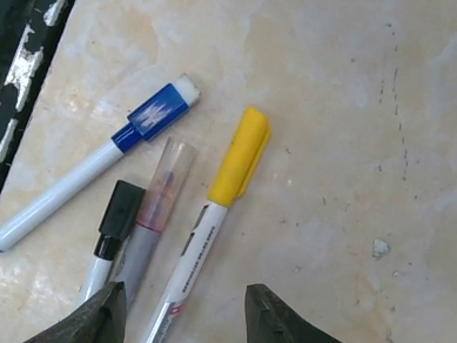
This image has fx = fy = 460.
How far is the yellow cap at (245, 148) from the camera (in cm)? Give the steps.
True size ≈ 4.1 cm
Endpoints: (221, 204), (261, 114)
Size in the image = √((261 − 221)² + (204 − 114)²) = 98 px
Distance from the camera = focal length × true size / size in the image = 460 × 4.1 / 98 = 19.2 cm
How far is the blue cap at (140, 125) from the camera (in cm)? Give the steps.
True size ≈ 3.3 cm
Endpoints: (116, 145), (180, 95)
Size in the image = √((180 − 116)² + (145 − 95)²) = 81 px
Distance from the camera = focal length × true size / size in the image = 460 × 3.3 / 81 = 18.7 cm
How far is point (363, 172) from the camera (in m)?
0.204
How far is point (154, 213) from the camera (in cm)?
19.3
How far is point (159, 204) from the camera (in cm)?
19.4
